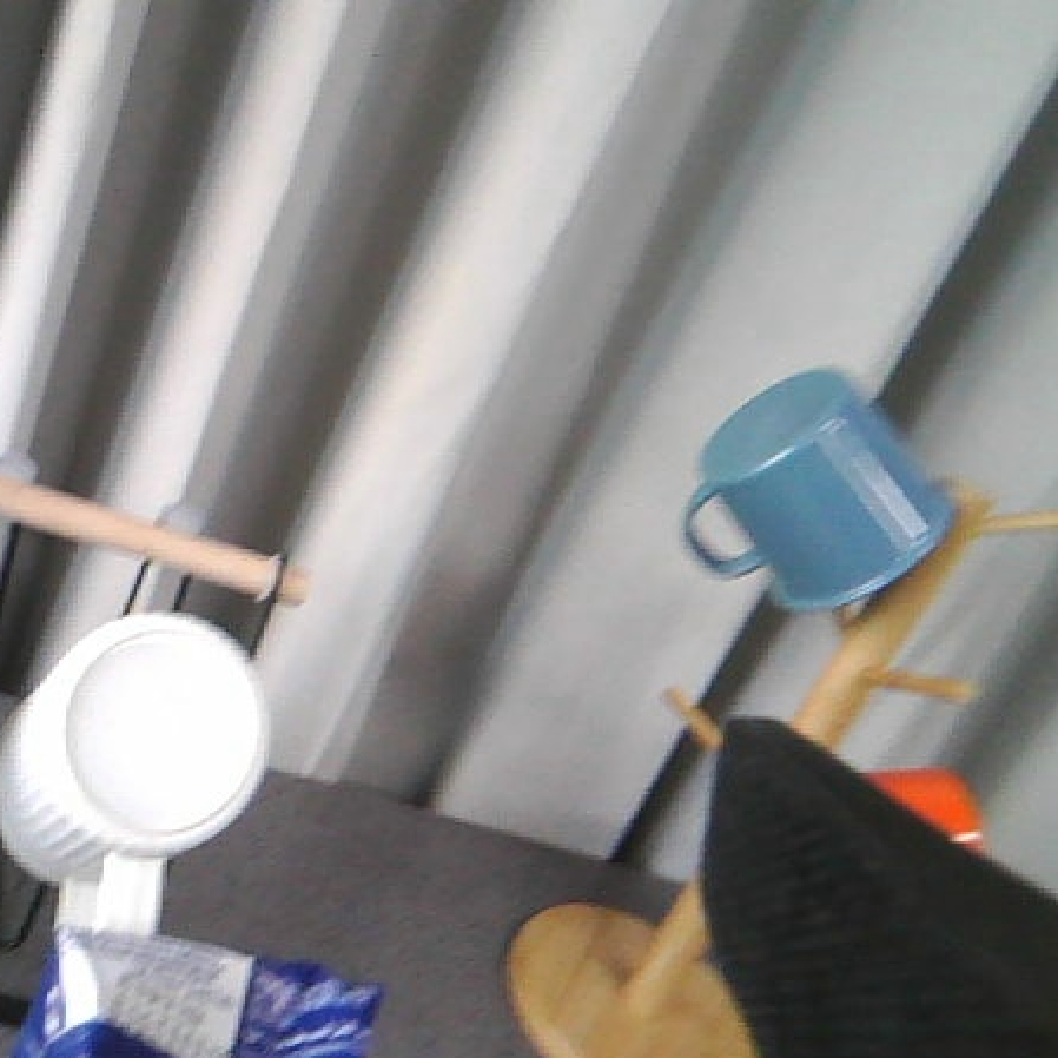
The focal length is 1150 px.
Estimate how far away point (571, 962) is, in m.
0.554
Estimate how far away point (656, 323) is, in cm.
57.9
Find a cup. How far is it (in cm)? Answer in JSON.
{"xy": [811, 470], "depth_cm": 43.2}
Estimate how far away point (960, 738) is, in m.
0.639
